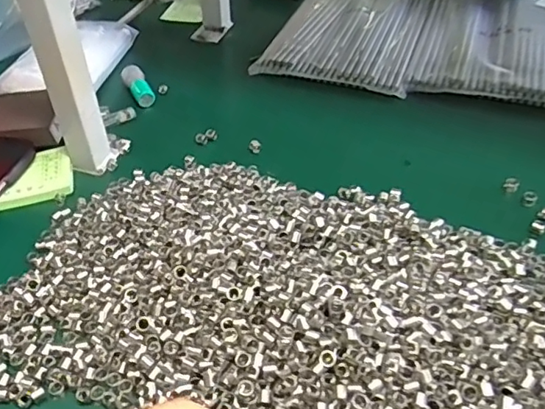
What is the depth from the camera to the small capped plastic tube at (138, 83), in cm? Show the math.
Edge pixels: (126, 66), (151, 106)
Actual span across the line of sight: about 5.6 cm
Span in pixels = sqrt((151 - 126)^2 + (106 - 66)^2) = 47 px
Focal length: about 560 px
Distance = focal length * actual span / span in pixels = 560 * 5.6 / 47 = 66.7 cm
